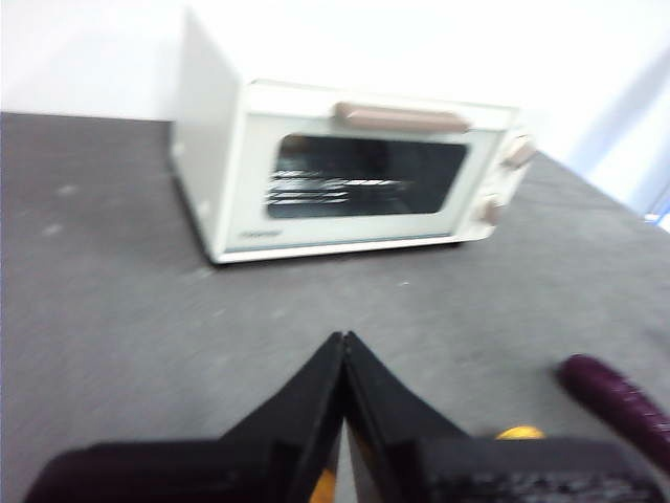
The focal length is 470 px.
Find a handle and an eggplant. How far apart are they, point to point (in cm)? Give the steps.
Handle: at (359, 115), depth ~ 38.3 cm
Eggplant: at (603, 390), depth ~ 44.5 cm
Gap in the image plane ~ 33.1 cm
Depth gap = 44.5 - 38.3 = 6.2 cm
Straight-line distance = sqrt(gap in the image plane**2 + depth gap**2) = sqrt(33.1**2 + 6.2**2) = 33.7 cm
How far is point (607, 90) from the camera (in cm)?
118.1
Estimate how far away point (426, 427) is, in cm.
8.1
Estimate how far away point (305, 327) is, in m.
0.447
